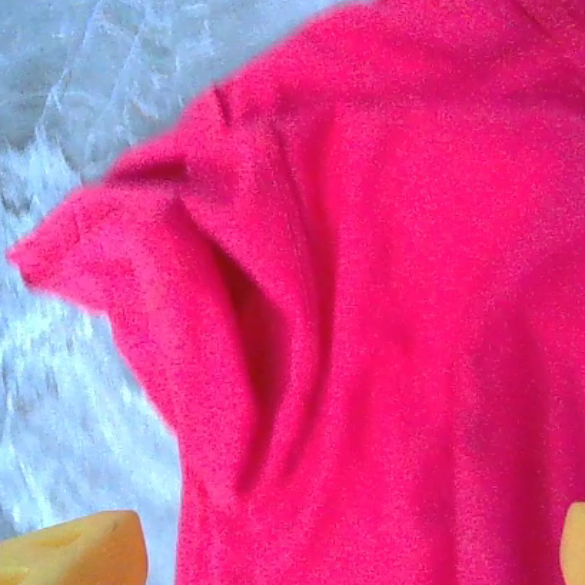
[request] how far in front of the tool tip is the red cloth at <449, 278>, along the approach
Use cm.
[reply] 8.9 centimetres or so.
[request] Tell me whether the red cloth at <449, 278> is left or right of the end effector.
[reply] That's right.
